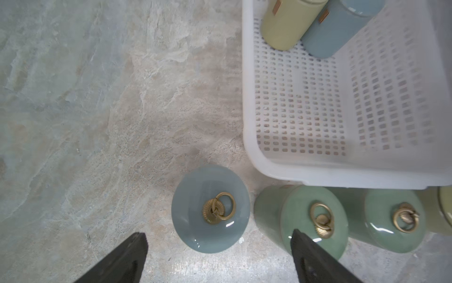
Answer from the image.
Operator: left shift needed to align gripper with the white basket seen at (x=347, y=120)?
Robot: Nope.
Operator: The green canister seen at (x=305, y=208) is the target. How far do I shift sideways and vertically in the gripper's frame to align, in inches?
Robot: 3.4in to the right, 1.5in down.
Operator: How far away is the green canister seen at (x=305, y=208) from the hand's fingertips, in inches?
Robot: 4.4in.
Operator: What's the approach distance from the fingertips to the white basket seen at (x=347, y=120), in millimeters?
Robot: 217mm.
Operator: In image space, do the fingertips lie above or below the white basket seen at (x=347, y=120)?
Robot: Below.
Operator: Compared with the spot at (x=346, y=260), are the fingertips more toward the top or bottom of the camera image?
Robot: Top.
